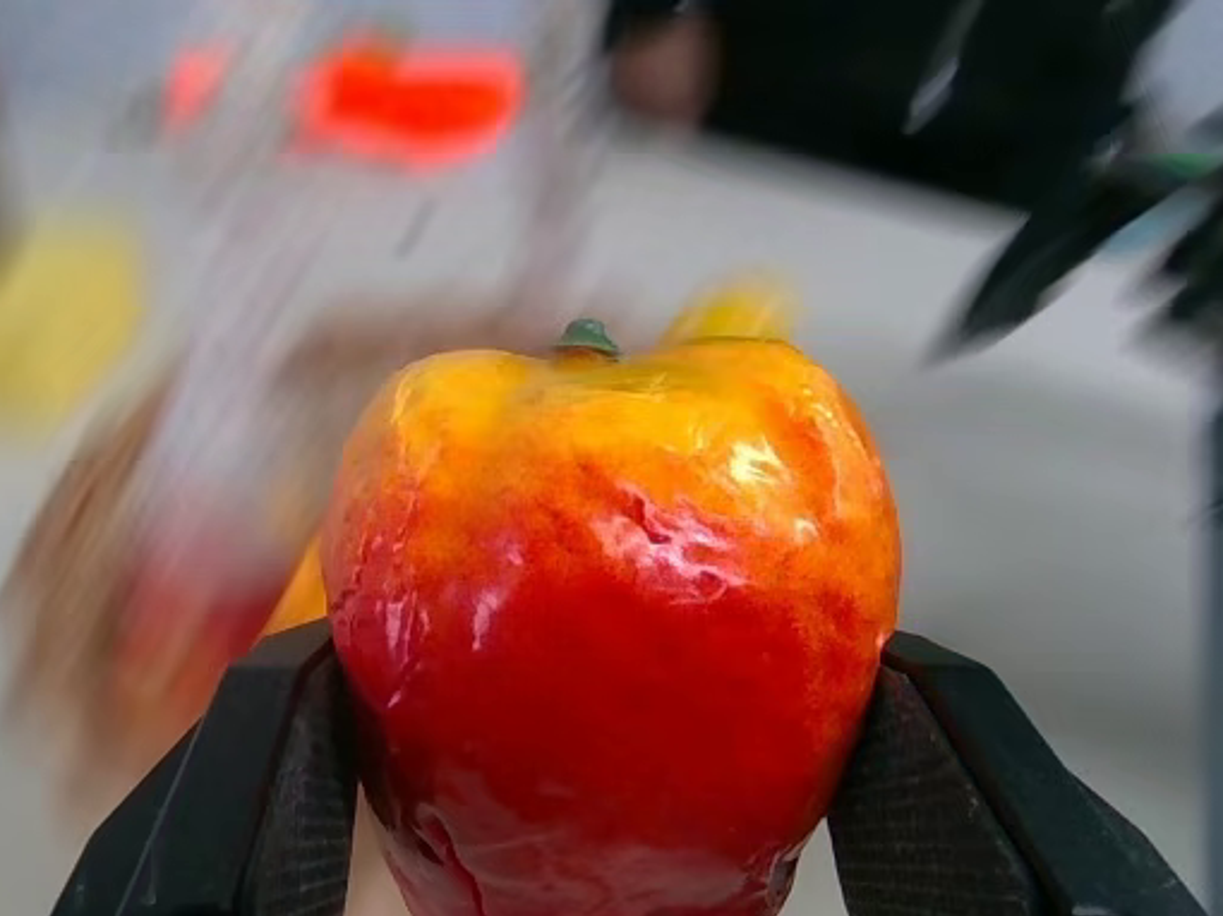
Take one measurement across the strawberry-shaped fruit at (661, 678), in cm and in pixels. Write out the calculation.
Actual size ≈ 4.7 cm
Edges: (363, 744), (892, 628)
Size in the image = √((892 − 363)² + (744 − 628)²) = 542 px
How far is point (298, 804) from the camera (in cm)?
7.3
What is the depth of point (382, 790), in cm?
8.6
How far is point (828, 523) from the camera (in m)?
0.08
